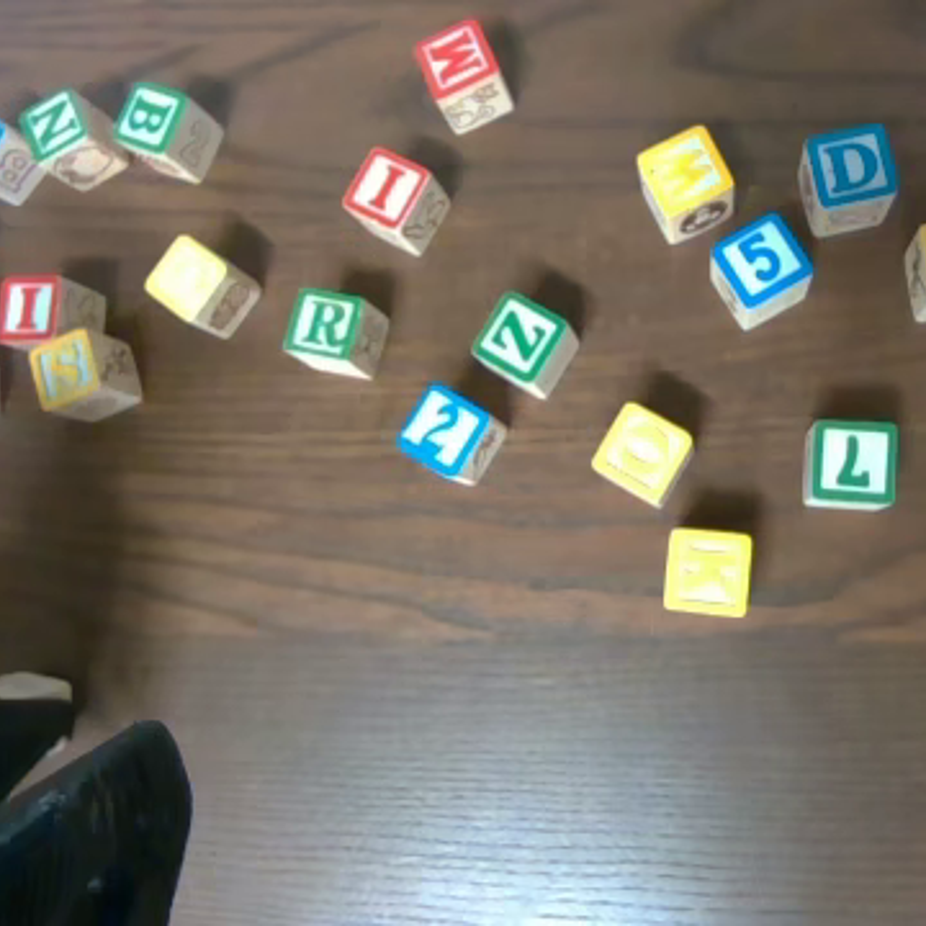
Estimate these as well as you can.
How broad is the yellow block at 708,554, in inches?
1.2 in wide.
